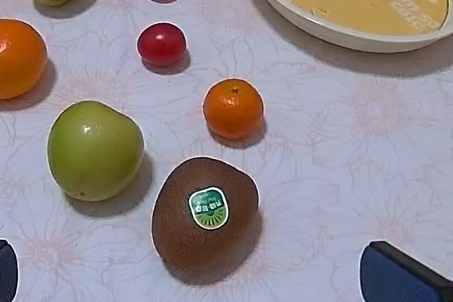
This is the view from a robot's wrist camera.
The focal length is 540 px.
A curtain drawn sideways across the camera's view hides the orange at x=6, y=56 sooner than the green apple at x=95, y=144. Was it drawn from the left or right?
Left.
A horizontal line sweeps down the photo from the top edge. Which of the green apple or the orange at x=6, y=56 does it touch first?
The orange.
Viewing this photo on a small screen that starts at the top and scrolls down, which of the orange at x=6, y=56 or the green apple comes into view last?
The green apple.
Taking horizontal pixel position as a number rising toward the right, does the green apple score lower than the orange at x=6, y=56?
No.
